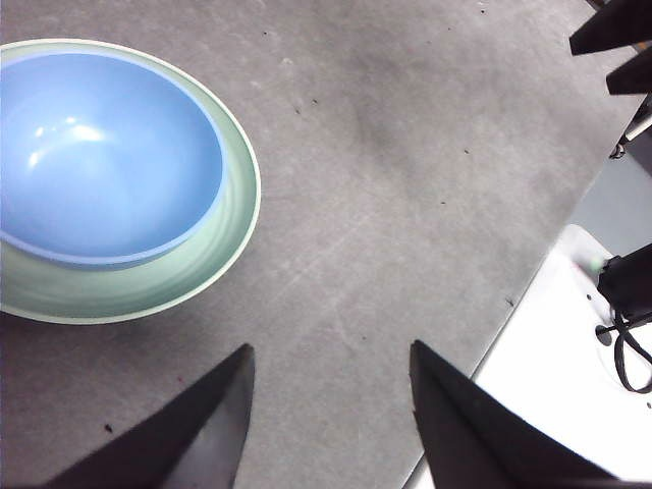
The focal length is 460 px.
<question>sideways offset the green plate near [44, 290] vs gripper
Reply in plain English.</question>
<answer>The arm's lateral step to align the jaws with the green plate near [44, 290] is 5.7 inches to the left.</answer>
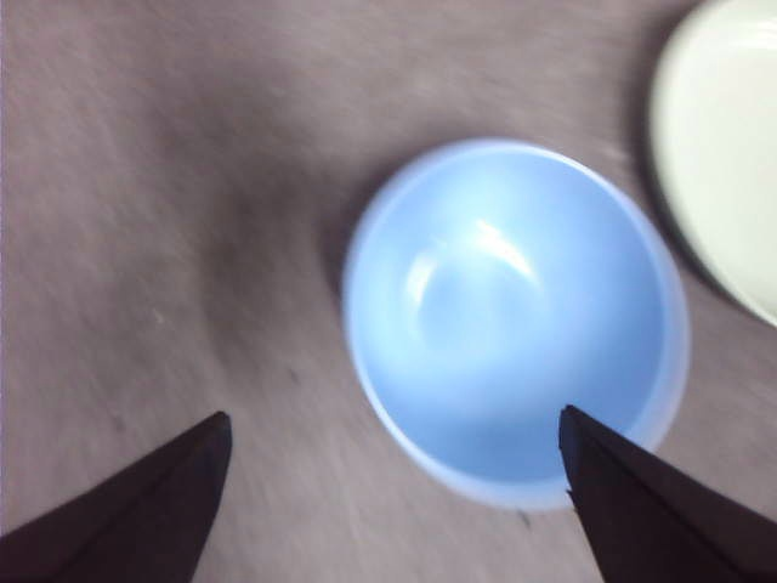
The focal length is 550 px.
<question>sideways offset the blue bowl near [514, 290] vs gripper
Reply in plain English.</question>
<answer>The arm's lateral step to align the jaws with the blue bowl near [514, 290] is 2.2 inches to the right.</answer>
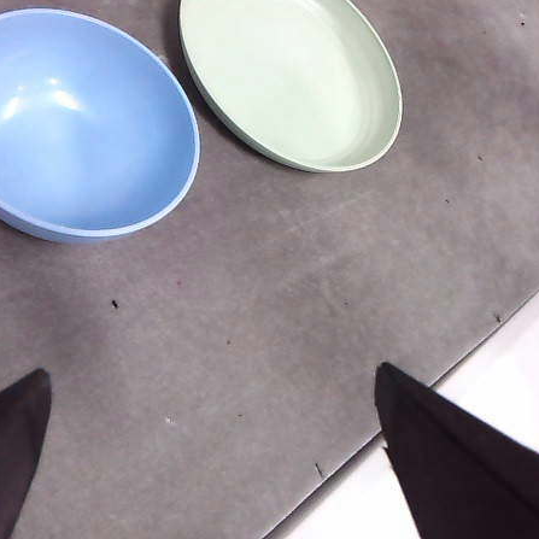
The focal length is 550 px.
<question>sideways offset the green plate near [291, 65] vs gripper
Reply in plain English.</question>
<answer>The arm's lateral step to align the jaws with the green plate near [291, 65] is 2.4 inches to the right.</answer>
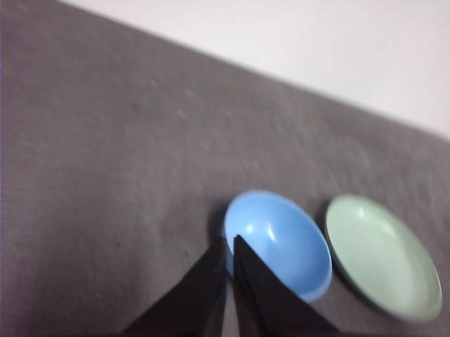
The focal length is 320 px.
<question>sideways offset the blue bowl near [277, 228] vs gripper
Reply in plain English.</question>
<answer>The arm's lateral step to align the jaws with the blue bowl near [277, 228] is 2.4 inches to the right.</answer>
